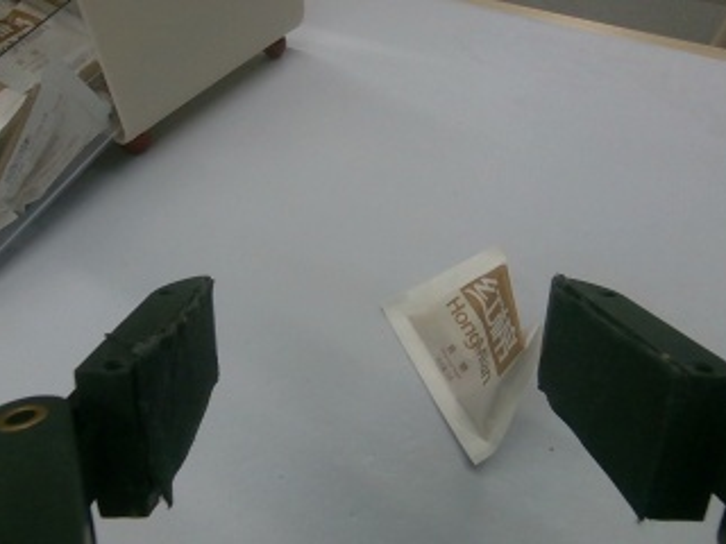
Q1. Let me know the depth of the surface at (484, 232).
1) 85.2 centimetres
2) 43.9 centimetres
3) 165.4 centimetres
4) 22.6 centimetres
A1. 4) 22.6 centimetres

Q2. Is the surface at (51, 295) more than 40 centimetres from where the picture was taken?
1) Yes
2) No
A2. 2) No

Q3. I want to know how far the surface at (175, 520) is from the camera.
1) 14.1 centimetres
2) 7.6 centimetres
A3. 1) 14.1 centimetres

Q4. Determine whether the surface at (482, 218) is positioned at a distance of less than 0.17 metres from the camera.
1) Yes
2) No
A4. 2) No

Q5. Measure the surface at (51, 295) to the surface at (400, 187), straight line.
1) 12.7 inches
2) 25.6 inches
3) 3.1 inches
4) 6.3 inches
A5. 4) 6.3 inches

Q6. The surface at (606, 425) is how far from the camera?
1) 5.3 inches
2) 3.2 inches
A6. 2) 3.2 inches

